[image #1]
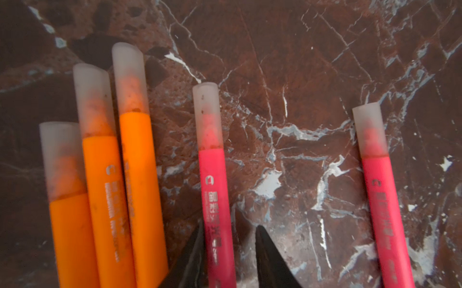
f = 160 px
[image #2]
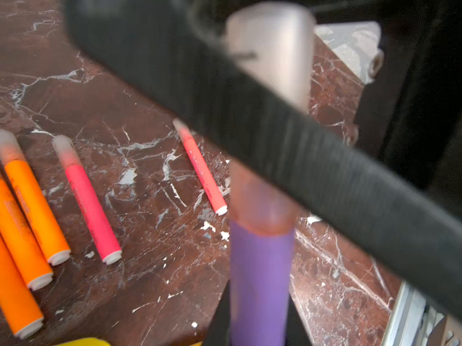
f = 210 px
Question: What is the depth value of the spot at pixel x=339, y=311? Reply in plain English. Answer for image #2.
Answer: Close to 24.2cm.

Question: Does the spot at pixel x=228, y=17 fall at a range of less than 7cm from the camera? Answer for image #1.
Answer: No

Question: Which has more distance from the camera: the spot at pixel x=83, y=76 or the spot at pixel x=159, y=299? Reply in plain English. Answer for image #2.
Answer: The spot at pixel x=83, y=76 is farther.

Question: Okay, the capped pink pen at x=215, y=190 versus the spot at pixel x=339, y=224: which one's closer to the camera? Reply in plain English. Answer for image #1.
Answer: It looks like the capped pink pen at x=215, y=190 is nearer.

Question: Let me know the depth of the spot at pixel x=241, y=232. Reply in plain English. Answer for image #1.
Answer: That's 10.3cm.

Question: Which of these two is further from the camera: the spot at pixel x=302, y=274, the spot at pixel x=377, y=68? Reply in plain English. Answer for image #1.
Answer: The more distant is the spot at pixel x=377, y=68.

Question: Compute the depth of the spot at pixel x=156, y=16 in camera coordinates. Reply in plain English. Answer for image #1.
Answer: Close to 10.4cm.

